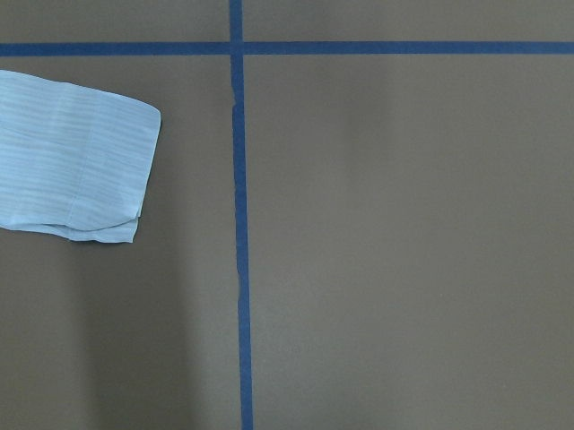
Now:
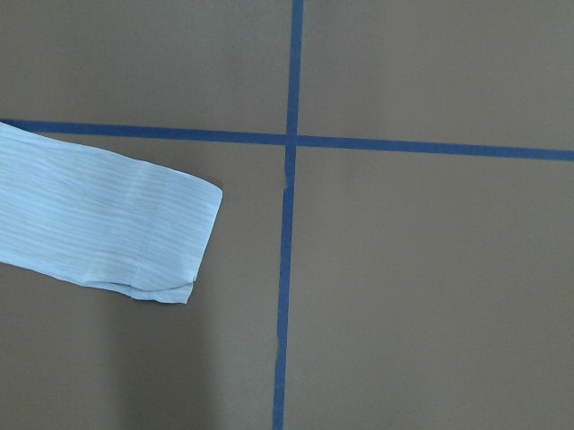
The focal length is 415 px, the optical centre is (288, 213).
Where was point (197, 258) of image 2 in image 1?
[139, 190]
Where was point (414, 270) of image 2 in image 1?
[386, 189]
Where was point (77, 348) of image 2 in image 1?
[15, 300]
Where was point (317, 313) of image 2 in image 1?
[280, 243]
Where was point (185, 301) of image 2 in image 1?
[130, 240]
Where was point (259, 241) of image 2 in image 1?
[209, 167]
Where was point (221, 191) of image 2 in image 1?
[159, 112]
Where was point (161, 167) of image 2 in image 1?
[88, 89]
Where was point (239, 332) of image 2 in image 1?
[194, 271]
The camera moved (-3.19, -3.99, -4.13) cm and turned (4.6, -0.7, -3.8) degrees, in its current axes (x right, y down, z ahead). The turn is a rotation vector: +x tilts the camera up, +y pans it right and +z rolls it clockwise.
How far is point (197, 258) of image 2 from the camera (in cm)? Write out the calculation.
In image 1: (139, 190)
Lens distortion: small
Without the rotation = (139, 190) rotated by (-4.6, 0.7, 3.8) degrees = (146, 214)
Parallax in x = 146 - 197 = -51 px
Pixels from centre = 146 - 288 = -142 px
Depth = (focal length * move right - pixels from centre * move ahead) / parallax = (415 * (-3.19) - (-142) * (-4.13)) / (-51) = (-1323.85 - 586.46) / (-51) = -1910.31 / (-51) = 37.5 cm
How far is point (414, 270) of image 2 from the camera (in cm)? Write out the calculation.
In image 1: (386, 189)
Lens distortion: small
Without the rotation = (386, 189) rotated by (-4.6, 0.7, 3.8) degrees = (392, 229)
Parallax in y = 229 - 270 = -41 px
Pixels from centre = 229 - 213 = 16 px
Depth = (focal length * move down - pixels from centre * move ahead) / parallax = (415 * (-3.99) - 16 * (-4.13)) / (-41) = (-1655.85 - (-66.08)) / (-41) = -1589.77 / (-41) = 38.8 cm
